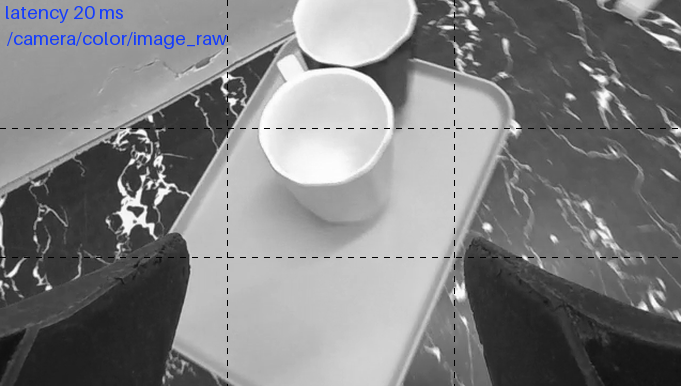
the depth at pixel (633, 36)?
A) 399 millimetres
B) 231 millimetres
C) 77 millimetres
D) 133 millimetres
A) 399 millimetres
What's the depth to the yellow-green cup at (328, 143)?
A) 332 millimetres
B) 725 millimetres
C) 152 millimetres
A) 332 millimetres
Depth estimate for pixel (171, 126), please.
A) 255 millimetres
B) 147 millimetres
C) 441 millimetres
C) 441 millimetres
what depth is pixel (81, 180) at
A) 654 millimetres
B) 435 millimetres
B) 435 millimetres
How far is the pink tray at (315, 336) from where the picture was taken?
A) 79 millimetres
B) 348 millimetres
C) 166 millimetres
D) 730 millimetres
B) 348 millimetres
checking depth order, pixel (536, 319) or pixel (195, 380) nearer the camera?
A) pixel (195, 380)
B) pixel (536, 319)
B) pixel (536, 319)
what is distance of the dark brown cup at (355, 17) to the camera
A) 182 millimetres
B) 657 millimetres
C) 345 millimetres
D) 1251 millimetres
C) 345 millimetres
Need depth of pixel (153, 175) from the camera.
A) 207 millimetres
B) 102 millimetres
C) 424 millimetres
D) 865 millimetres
C) 424 millimetres
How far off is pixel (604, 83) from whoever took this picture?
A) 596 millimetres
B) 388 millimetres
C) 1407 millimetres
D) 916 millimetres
B) 388 millimetres
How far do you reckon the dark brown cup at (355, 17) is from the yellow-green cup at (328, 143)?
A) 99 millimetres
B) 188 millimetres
A) 99 millimetres
